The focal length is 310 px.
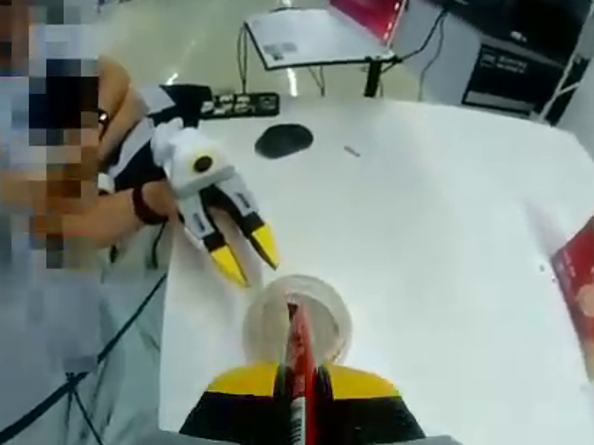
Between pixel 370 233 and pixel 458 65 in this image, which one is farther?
pixel 458 65

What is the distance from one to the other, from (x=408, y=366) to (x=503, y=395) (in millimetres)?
149

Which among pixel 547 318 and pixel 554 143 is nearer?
pixel 547 318

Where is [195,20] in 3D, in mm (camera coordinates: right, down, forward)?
(-1218, -2403, 2921)

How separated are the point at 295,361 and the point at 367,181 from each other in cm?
40.3

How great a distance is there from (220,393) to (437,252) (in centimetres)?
39.5

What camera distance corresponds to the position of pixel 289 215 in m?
0.433

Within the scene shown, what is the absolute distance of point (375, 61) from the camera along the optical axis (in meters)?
0.521

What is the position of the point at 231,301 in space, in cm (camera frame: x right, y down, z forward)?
(-7.8, 9.5, 35.4)

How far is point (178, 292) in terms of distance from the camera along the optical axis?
13.99 inches

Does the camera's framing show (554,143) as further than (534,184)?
Yes

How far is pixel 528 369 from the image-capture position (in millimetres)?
295

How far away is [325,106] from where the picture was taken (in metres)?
0.609

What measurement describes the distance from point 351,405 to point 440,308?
33.2 cm

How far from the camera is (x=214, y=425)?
0.063 m

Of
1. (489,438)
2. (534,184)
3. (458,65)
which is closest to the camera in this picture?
(489,438)

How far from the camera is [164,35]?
8.879ft

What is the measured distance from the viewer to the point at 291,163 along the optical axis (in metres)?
0.496

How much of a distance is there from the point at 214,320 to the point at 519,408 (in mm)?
415

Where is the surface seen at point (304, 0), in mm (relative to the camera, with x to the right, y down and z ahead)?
(85, -3040, 3379)

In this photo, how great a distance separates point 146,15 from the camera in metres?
3.171

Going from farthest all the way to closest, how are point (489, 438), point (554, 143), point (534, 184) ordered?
point (554, 143)
point (534, 184)
point (489, 438)

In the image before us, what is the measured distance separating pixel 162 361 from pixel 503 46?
236.5cm
